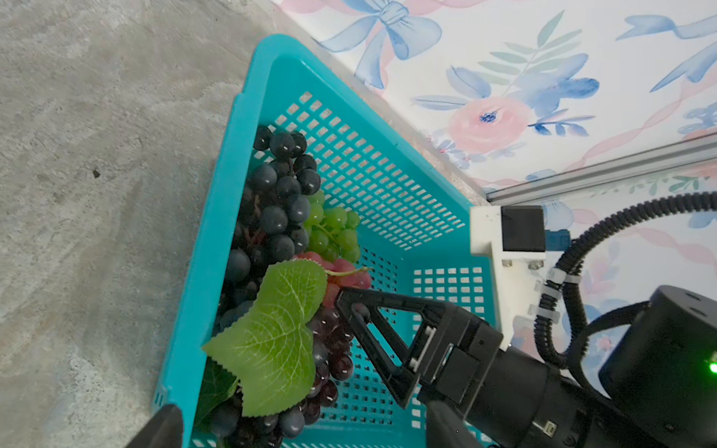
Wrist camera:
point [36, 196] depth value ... 180mm.
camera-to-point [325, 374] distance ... 260mm.
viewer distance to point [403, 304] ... 247mm.
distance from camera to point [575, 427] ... 213mm.
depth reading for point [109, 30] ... 227mm.
